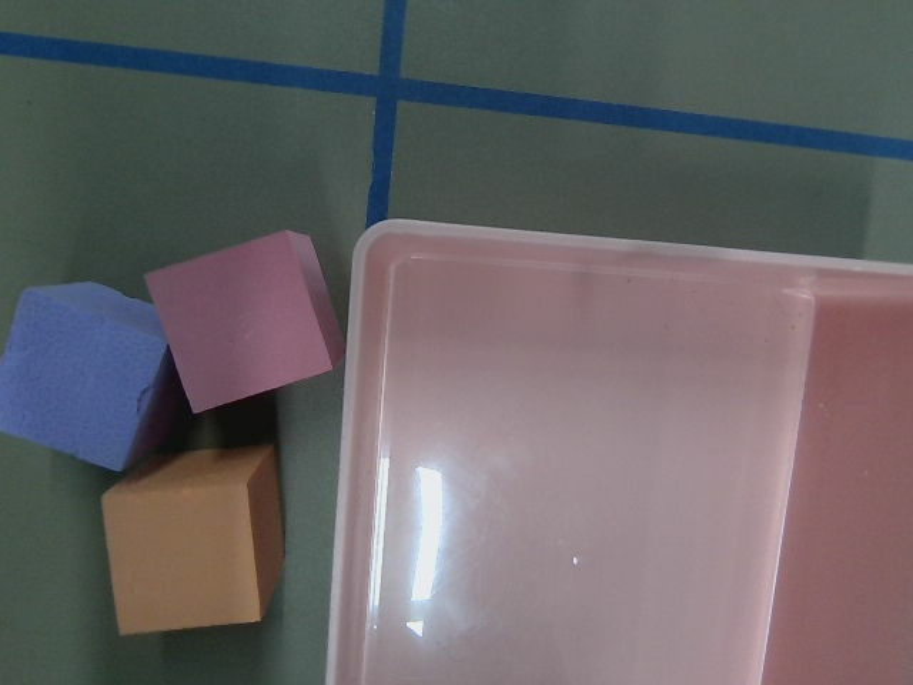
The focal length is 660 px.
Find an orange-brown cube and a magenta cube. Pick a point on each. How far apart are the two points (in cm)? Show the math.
Orange-brown cube: at (193, 538), depth ≈ 27.5 cm
Magenta cube: at (241, 323), depth ≈ 26.3 cm
Gap across the image ≈ 9.3 cm
Depth gap = 27.5 − 26.3 = 1.2 cm
Distance = √(gap across the image² + depth gap²) = √(9.3² + 1.2²) = 9.4 cm
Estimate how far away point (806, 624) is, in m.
0.331
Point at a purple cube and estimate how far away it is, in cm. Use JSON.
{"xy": [79, 374], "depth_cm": 26.3}
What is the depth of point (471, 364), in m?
0.331
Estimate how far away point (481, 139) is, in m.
0.320
